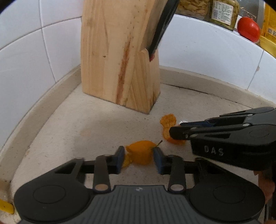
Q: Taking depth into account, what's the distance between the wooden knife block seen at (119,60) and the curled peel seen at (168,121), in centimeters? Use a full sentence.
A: The wooden knife block seen at (119,60) and the curled peel seen at (168,121) are 12.1 cm apart.
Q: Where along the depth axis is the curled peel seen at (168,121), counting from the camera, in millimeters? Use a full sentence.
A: The range from the camera to the curled peel seen at (168,121) is 201 mm.
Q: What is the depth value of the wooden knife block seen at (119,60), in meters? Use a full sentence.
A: The wooden knife block seen at (119,60) has a depth from the camera of 0.175 m.
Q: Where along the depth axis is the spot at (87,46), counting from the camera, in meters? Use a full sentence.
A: From the viewpoint of this photo, the spot at (87,46) is 0.175 m away.
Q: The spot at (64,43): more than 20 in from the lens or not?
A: No.
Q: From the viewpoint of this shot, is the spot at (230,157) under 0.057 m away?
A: No.
